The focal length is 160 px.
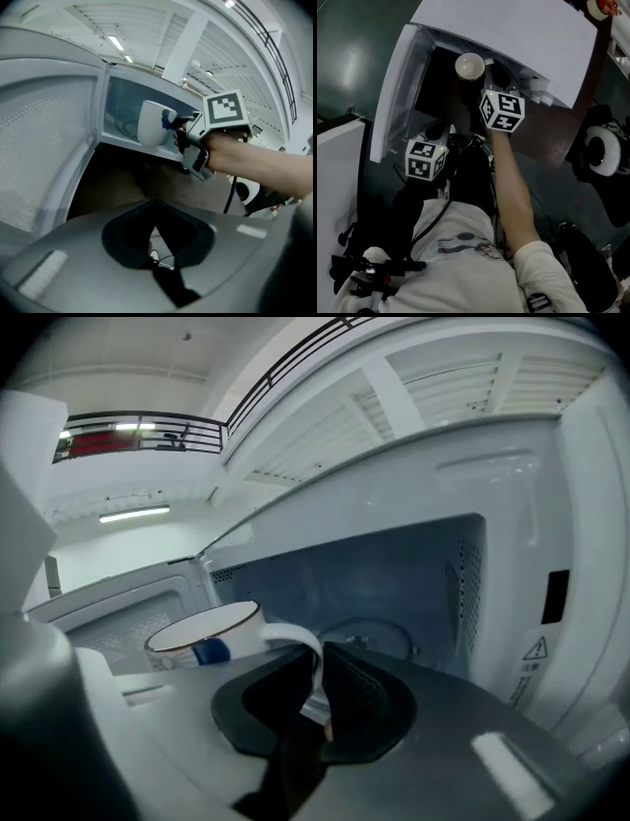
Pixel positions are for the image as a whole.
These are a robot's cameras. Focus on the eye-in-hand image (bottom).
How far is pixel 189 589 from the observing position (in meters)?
0.174

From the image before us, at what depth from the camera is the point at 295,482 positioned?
3.283 meters

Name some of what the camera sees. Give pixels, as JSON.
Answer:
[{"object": "cup", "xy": [201, 636]}]

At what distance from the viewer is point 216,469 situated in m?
2.094

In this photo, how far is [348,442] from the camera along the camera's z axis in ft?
7.125

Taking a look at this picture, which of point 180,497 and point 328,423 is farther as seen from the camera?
point 180,497

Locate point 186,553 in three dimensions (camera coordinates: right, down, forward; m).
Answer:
(-2.500, -0.332, 2.686)

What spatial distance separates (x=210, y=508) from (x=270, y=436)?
2.394 meters

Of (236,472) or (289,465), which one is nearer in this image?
(236,472)

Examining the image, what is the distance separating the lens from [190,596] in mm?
174

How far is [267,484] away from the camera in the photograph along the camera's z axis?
9.172 ft

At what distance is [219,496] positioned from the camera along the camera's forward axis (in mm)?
2750

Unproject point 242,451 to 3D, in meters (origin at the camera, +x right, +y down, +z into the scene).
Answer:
(-0.944, -1.538, 1.744)

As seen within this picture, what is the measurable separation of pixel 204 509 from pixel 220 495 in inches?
24.88

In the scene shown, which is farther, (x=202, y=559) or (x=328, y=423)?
(x=328, y=423)

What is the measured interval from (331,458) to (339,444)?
453 millimetres

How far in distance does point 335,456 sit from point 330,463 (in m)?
0.258

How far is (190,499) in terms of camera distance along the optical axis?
2.691 m
